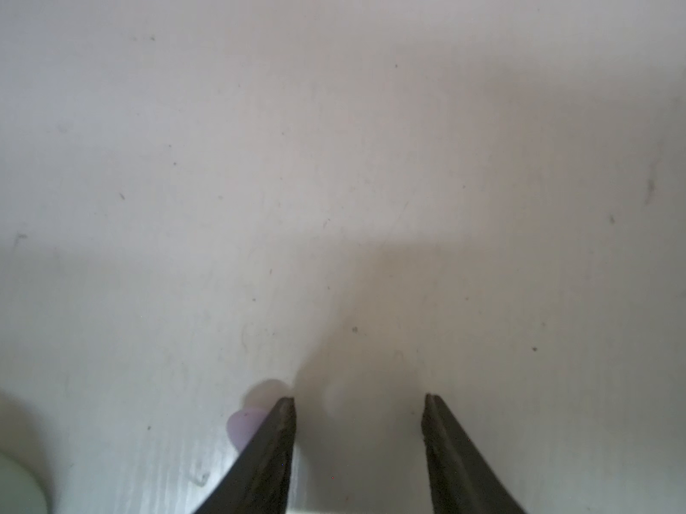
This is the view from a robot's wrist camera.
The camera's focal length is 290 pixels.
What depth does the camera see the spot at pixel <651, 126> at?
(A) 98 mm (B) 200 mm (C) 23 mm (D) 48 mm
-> A
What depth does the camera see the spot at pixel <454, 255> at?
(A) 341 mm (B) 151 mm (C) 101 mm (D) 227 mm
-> C
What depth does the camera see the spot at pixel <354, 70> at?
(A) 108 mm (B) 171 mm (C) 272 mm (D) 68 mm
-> A
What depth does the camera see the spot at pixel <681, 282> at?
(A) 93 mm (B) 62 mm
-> A
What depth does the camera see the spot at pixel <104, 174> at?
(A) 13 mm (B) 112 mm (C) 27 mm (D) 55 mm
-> B
